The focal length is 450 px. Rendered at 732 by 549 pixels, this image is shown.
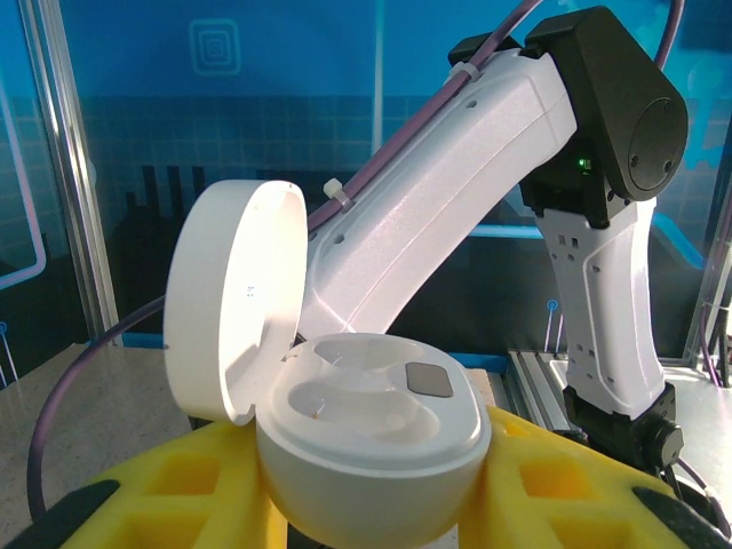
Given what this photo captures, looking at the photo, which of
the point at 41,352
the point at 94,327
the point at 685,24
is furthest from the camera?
the point at 94,327

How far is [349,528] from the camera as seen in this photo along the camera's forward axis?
0.066m

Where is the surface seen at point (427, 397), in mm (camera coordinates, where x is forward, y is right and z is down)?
(79, 11, 22)

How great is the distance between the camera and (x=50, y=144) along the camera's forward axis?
27.32 inches

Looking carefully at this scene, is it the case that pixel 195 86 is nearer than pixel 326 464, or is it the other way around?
pixel 326 464

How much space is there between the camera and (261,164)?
2.313ft

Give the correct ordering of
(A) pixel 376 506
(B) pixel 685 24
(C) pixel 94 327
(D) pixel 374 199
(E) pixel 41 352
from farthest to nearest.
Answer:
(C) pixel 94 327
(E) pixel 41 352
(B) pixel 685 24
(D) pixel 374 199
(A) pixel 376 506

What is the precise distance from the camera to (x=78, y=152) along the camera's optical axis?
71.4 cm

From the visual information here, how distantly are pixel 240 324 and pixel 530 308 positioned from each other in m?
0.708

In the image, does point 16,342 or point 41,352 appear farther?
point 41,352

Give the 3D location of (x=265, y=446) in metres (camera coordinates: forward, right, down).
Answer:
(0.071, -0.016, 0.028)

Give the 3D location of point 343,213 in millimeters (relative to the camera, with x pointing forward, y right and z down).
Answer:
(215, -11, -29)

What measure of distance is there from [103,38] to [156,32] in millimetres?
86

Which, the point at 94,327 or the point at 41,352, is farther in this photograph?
the point at 94,327

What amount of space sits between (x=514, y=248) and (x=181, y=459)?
0.683 m

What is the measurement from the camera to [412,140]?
0.747 ft

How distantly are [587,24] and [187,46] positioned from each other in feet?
2.074

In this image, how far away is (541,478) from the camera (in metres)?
0.069

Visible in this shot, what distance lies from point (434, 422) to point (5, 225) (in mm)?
775

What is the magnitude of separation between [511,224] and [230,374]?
26.14 inches

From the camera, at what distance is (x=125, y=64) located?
679 mm

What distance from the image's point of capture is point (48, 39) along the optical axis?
65.0 centimetres

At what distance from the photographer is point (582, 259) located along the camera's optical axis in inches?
11.97
